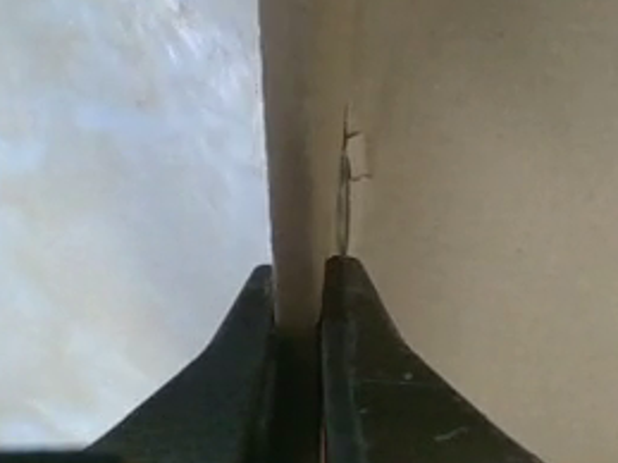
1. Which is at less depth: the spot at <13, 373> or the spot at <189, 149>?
spot at <189, 149>
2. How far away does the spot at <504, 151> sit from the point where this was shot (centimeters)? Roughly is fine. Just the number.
17
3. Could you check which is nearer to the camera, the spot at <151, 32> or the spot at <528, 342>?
spot at <151, 32>
